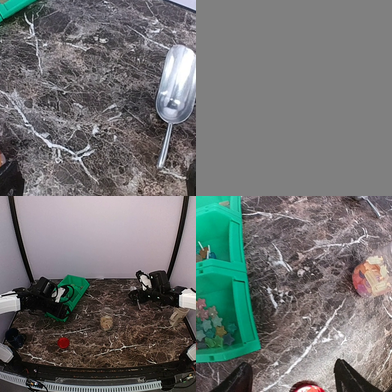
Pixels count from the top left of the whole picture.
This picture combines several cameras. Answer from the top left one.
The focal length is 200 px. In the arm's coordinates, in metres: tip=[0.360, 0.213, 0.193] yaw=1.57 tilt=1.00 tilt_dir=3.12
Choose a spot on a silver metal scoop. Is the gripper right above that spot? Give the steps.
Silver metal scoop: at (176, 86)
Spot straight below the gripper: (101, 179)
Gap right in the picture ≈ 0.103 m
Gap up in the picture ≈ 0.116 m
Picture right, in the arm's axes = (cos(yaw), sin(yaw)) = (cos(1.57), sin(1.57)) = (0.001, 1.000)
Picture up, in the arm's axes = (-sin(yaw), cos(yaw)) = (-1.000, 0.001)
Move = gap right · picture right + gap up · picture up = 0.103 · (0.001, 1.000) + 0.116 · (-1.000, 0.001) = (-0.116, 0.103) m
Goal = tip + move = (0.360, 0.213) + (-0.116, 0.103) = (0.244, 0.316) m
Length of the move = √((-0.116)² + 0.103²) = 0.155 m
Lined up (within 0.02 m)? 0.155 ≥ 0.02, so no
